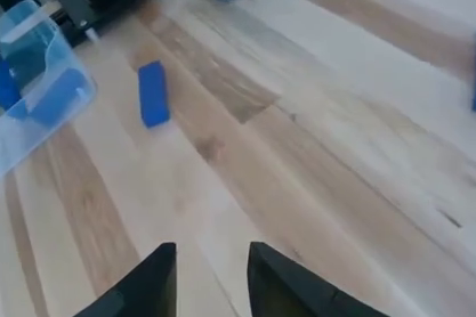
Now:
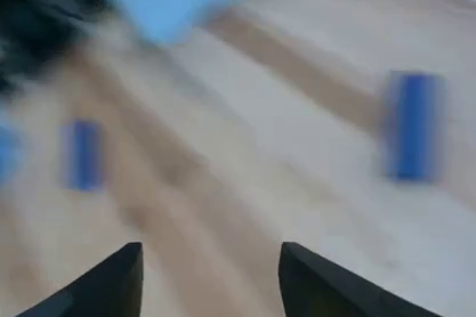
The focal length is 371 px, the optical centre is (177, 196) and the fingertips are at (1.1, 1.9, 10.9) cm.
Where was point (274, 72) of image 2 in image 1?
[355, 22]
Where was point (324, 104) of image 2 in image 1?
[412, 48]
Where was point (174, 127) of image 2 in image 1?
[246, 70]
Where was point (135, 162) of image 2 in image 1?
[205, 101]
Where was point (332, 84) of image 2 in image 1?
[421, 31]
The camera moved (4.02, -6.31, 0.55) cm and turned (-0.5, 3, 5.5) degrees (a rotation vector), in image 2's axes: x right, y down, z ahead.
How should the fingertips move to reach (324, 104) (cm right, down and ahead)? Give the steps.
Match in image 1: (412, 48)
Lens distortion: small
With the camera's turn undone = (412, 48) rotated by (0.5, -3, -5.5) degrees = (372, 28)
Shift in y = 28 - 104 = -76 px
Pixels from centre = 28 - 196 = -168 px
Depth = (focal length * move down - pixels from centre * move ahead) / shift = (371 * (-6.31) - (-168) * 0.55) / (-76) = (-2341.01 - (-92.4)) / (-76) = -2248.61 / (-76) = 29.6 cm
Right of the camera = (x - centre x) * depth / focal length = (324 - 177) * 29.6 / 371 = 11.7 cm
Down from the camera = (y - centre y) * depth / focal length = (104 - 196) * 29.6 / 371 = -7.3 cm
Offset = (right, down, depth) - fingertips = (11.7, -7.3, 29.6) - (1.1, 1.9, 10.9) = (10.6, -9.2, 18.7) cm
Is that point where the fingertips would close? no
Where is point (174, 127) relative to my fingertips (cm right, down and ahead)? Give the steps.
Match in image 1: (246, 70)
Lens distortion: small
With the camera's turn undone = (246, 70) rotated by (0.5, -3, -5.5) degrees = (214, 62)
Shift in y = 62 - 127 = -65 px
Pixels from centre = 62 - 196 = -134 px
Depth = (focal length * move down - pixels from centre * move ahead) / shift = (371 * (-6.31) - (-134) * 0.55) / (-65) = (-2341.01 - (-73.7)) / (-65) = -2267.31 / (-65) = 34.9 cm
Right of the camera = (x - centre x) * depth / focal length = (174 - 177) * 34.9 / 371 = -0.3 cm
Down from the camera = (y - centre y) * depth / focal length = (127 - 196) * 34.9 / 371 = -6.5 cm
Offset = (right, down, depth) - fingertips = (-0.3, -6.5, 34.9) - (1.1, 1.9, 10.9) = (-1.4, -8.4, 24.0) cm
Is that point where the fingertips would close? no
